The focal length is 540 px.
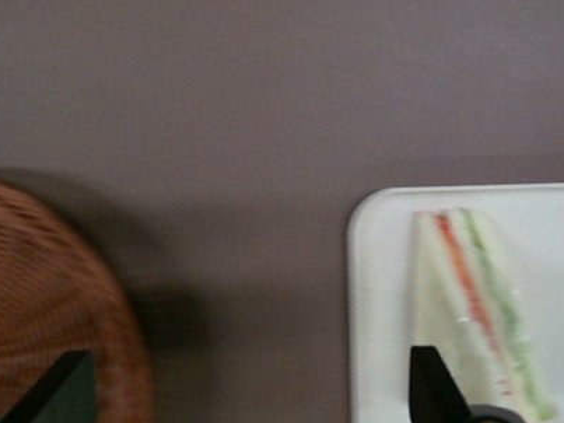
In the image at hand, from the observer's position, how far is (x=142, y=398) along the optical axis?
1.187 feet

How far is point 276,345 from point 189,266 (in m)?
0.085

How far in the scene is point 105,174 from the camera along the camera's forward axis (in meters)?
0.391

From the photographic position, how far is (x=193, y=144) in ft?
1.260

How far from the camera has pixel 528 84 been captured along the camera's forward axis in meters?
0.363

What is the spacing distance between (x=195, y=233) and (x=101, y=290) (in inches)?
2.97

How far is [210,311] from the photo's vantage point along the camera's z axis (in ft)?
1.325

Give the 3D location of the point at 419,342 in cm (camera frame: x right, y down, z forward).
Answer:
(10.0, 9.5, 39.5)

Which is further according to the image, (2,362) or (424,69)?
(2,362)

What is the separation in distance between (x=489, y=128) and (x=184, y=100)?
0.215m

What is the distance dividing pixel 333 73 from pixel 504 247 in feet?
0.570

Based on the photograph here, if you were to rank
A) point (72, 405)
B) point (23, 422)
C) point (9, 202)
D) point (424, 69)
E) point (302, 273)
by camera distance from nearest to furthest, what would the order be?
point (23, 422)
point (72, 405)
point (9, 202)
point (424, 69)
point (302, 273)

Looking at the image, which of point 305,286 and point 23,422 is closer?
point 23,422

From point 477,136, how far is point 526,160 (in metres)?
0.039

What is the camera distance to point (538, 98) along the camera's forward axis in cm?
36.5

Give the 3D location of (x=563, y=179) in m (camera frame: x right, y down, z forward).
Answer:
(0.201, -0.022, 0.373)

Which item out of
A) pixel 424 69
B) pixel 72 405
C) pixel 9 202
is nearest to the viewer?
pixel 72 405

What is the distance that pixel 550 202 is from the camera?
375 millimetres

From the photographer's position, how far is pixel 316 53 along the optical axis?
36.9 centimetres

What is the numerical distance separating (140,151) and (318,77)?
0.135 meters

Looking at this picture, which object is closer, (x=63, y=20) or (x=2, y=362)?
(x=63, y=20)

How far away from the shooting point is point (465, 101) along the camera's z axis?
14.49 inches

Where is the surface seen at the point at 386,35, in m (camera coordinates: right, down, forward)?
(0.073, -0.122, 0.364)
